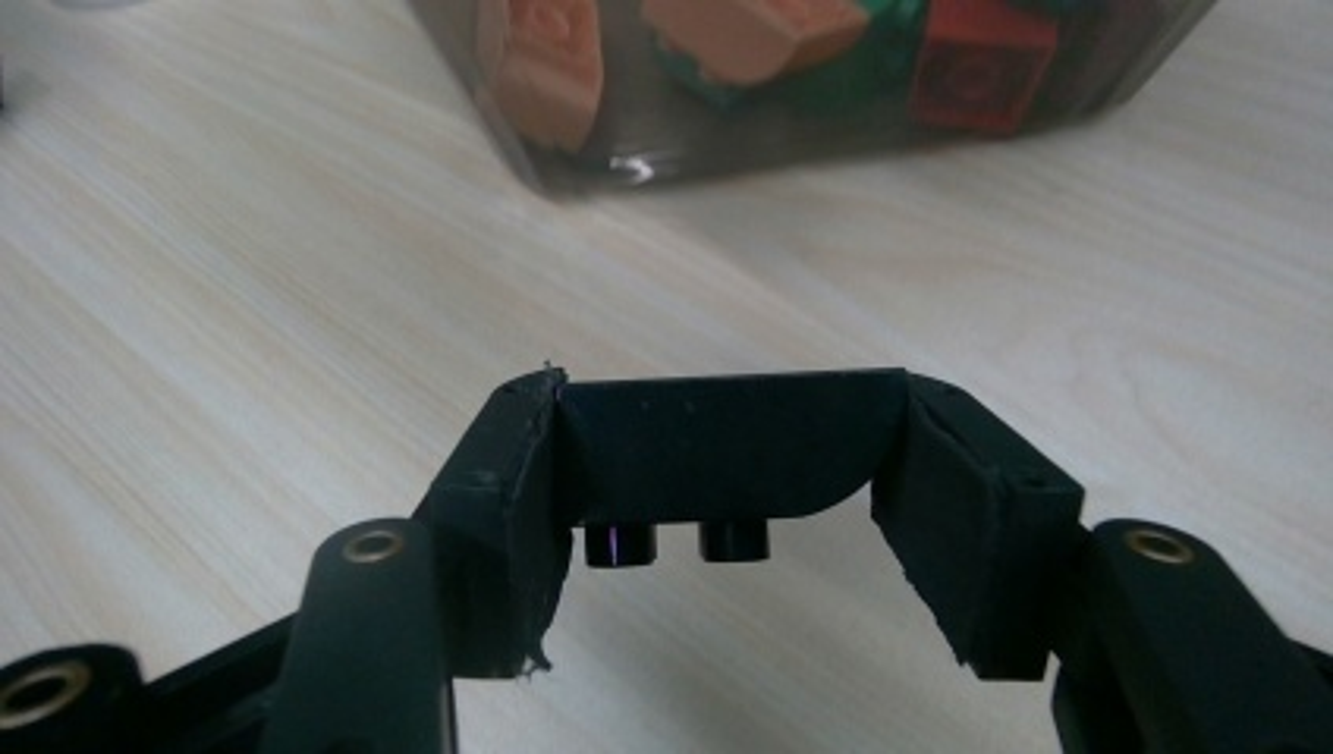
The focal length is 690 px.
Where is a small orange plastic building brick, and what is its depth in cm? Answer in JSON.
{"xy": [539, 36], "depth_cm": 15.1}
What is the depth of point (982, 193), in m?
0.199
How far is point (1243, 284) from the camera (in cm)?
18.0
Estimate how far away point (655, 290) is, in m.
0.196
